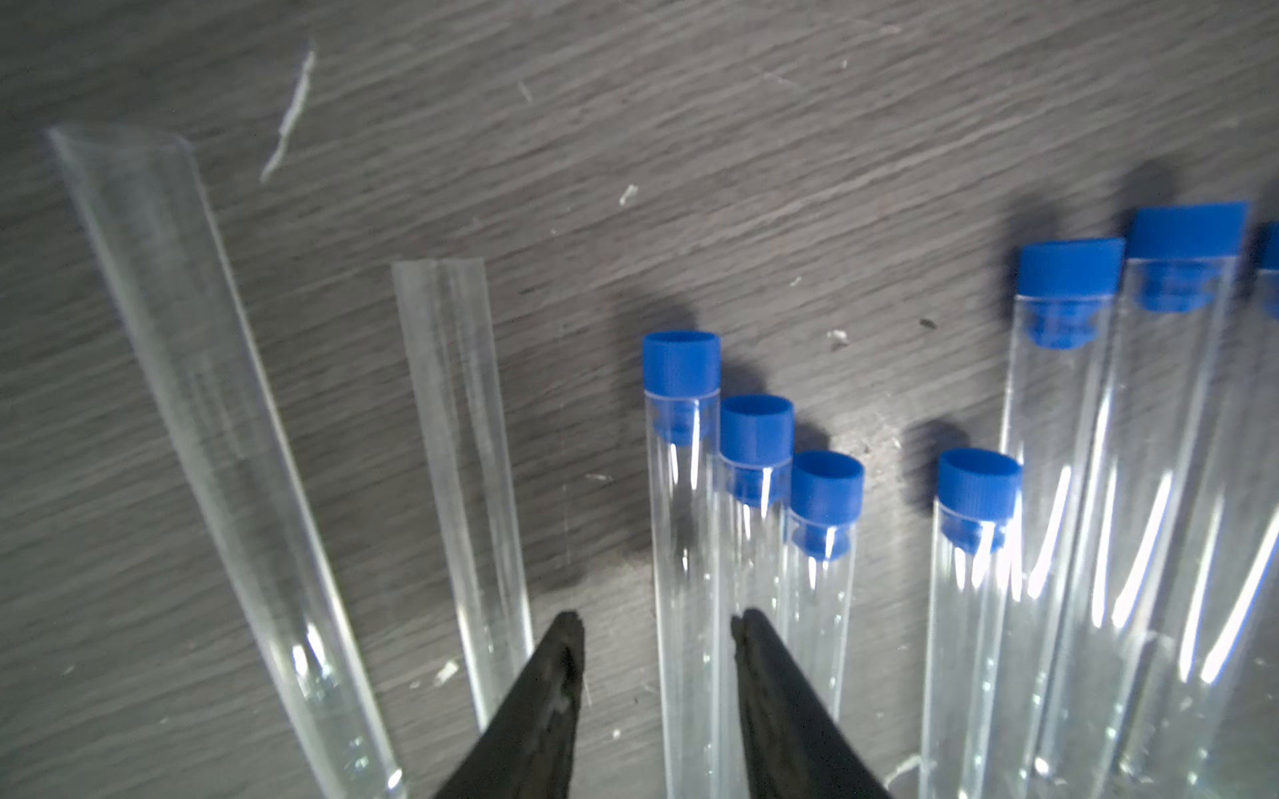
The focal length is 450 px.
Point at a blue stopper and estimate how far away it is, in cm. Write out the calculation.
Pixel: (979, 475)
Edges: (975, 520), (982, 449)
Apparent size = sqrt((982 - 975)**2 + (520 - 449)**2) = 71 px
Real size ~ 1.5 cm
Distance = focal length * real size / apparent size = 450 * 1.5 / 71 = 9.5 cm
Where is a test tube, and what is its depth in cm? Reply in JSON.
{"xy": [681, 353], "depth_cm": 8.2}
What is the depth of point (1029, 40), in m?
0.088
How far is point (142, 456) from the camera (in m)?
0.091
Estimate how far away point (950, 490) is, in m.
0.102
